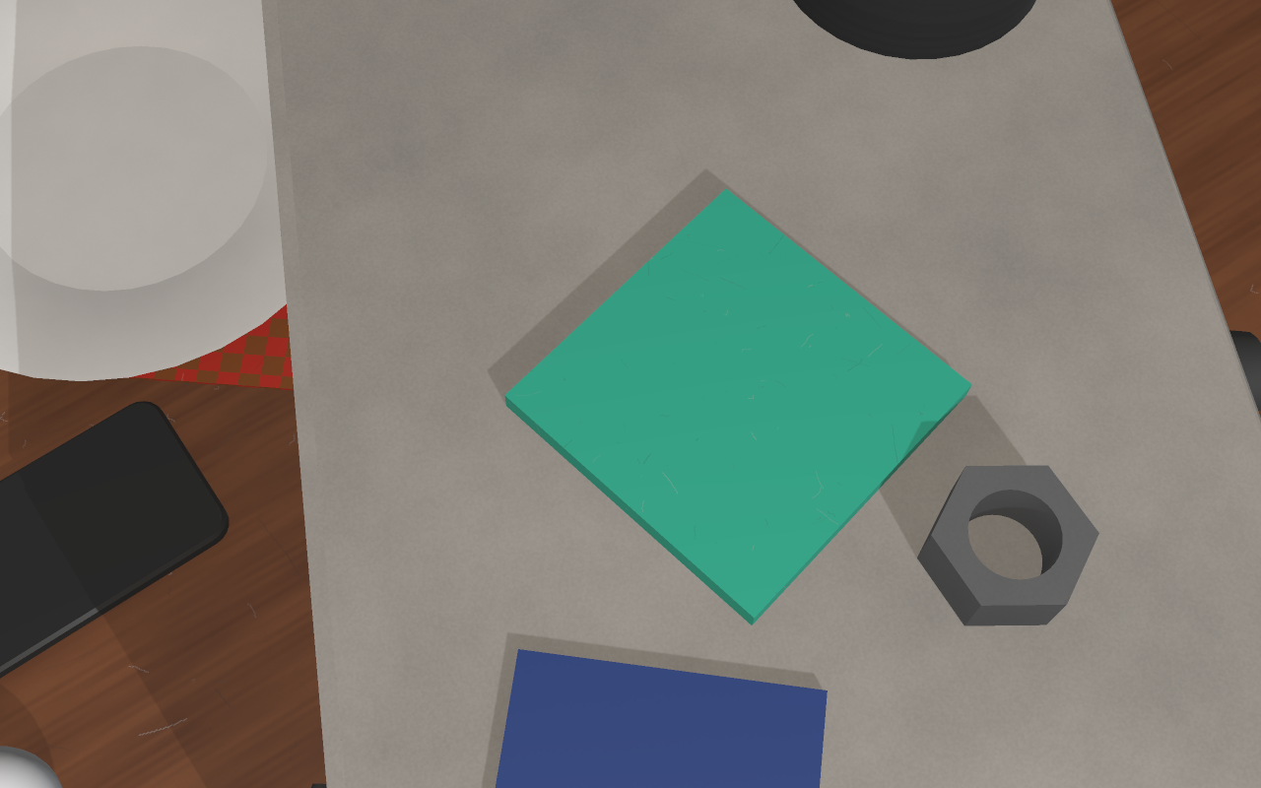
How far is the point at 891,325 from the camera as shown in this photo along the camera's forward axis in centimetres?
36.4

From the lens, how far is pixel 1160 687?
33.6 cm

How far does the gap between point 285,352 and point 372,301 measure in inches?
11.67

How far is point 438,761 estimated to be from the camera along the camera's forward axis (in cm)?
32.7

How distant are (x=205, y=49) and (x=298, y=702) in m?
0.314

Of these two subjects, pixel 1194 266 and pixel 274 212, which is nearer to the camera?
pixel 1194 266

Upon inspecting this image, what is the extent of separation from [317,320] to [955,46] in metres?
0.180

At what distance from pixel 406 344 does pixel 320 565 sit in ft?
0.191

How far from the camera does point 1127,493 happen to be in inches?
13.94

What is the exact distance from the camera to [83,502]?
0.619 metres

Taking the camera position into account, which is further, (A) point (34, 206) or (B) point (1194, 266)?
(A) point (34, 206)

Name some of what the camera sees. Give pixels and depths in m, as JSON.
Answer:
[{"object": "tile", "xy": [738, 402], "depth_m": 0.355}]

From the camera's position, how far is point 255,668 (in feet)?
1.972

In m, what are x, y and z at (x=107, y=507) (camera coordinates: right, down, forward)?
(-0.213, 0.046, 0.619)

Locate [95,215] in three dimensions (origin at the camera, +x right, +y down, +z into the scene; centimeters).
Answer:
(-23.9, -8.0, 67.7)

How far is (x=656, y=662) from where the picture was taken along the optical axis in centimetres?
33.7

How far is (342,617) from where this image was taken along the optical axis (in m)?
0.340
